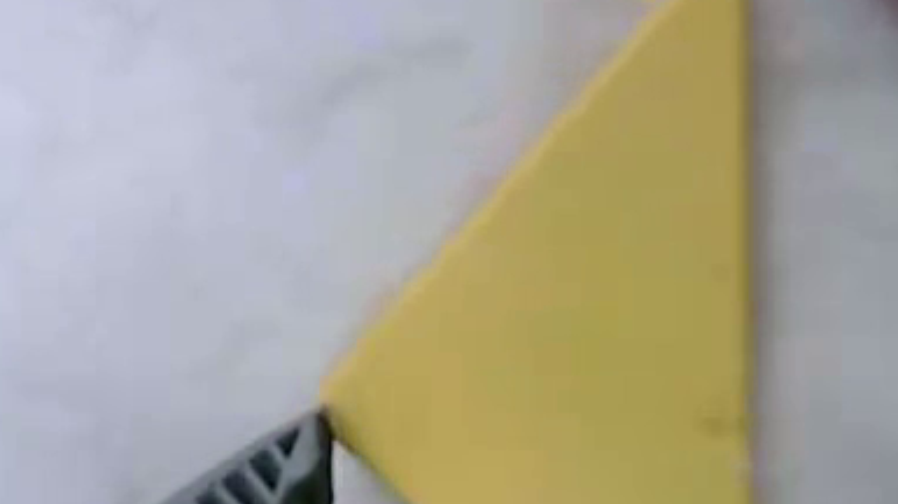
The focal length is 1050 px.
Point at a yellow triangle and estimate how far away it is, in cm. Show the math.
Pixel: (546, 393)
Edge pixels: (341, 365), (747, 360)
Apparent size = √((747 − 341)² + (365 − 360)²) = 406 px
Real size ≈ 4.5 cm
Distance from the camera = focal length × real size / apparent size = 1050 × 4.5 / 406 = 11.6 cm
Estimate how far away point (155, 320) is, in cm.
12.8
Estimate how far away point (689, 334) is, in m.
0.112
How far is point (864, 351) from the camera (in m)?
0.111
